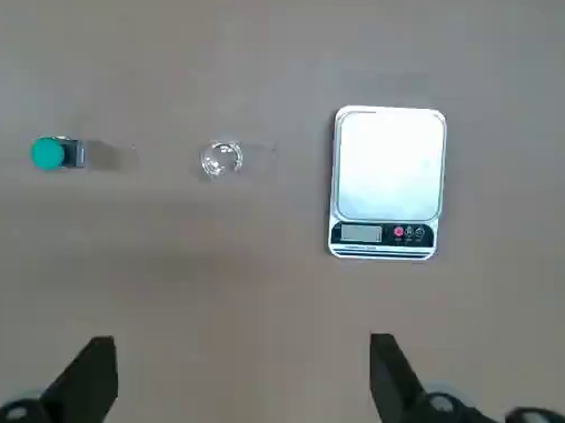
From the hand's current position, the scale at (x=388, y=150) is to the right.
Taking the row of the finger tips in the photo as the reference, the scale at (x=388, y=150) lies above it.
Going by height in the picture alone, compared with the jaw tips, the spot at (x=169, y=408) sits lower.
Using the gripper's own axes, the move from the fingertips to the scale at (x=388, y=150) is 0.160 m right, 0.054 m up and 0.410 m forward.
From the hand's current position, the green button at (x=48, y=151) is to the left.
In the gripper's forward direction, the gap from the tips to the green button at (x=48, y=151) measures 0.360 m.
